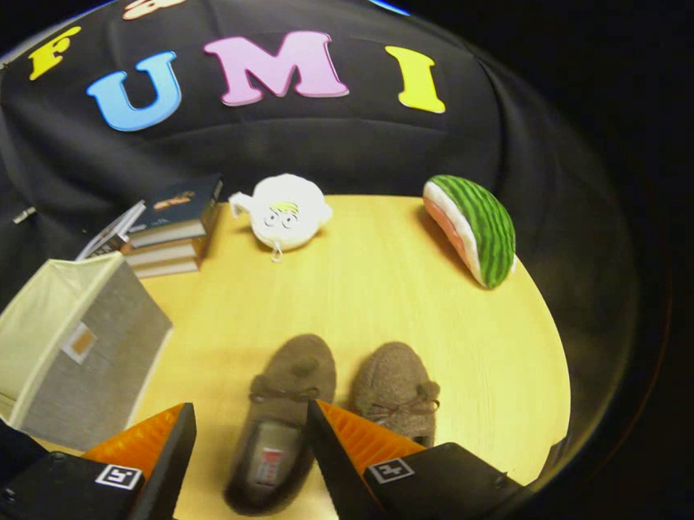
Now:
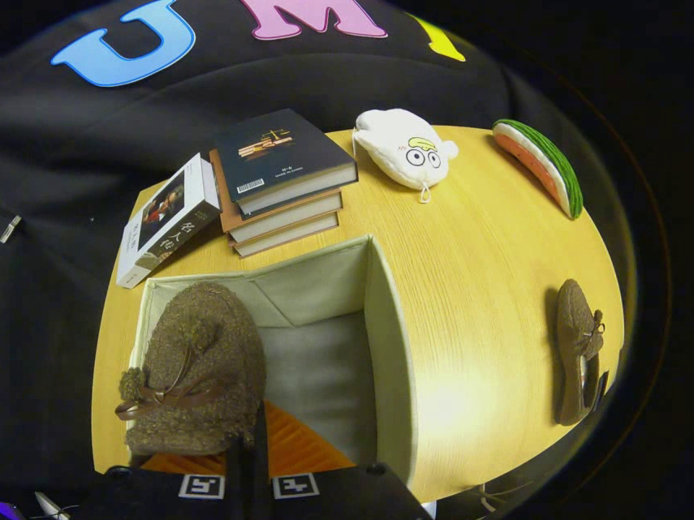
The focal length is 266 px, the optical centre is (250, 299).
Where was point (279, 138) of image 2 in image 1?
[184, 198]
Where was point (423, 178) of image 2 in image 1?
[274, 237]
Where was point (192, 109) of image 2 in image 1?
[168, 164]
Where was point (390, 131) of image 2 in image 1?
[269, 196]
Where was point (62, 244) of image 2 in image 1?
[56, 242]
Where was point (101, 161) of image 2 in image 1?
[100, 187]
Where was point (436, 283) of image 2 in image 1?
[233, 321]
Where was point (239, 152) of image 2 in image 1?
[156, 205]
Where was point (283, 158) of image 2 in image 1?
[169, 213]
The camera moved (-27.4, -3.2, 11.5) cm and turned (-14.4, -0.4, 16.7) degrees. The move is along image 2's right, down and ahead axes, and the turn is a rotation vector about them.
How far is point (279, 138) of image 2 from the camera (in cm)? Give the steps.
In image 1: (184, 198)
Lens distortion: too large to triangulate
Depth by eye ≈ 34.8 cm
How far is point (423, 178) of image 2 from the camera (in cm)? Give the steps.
In image 1: (274, 237)
Lens distortion: too large to triangulate
Depth by eye ≈ 30.8 cm
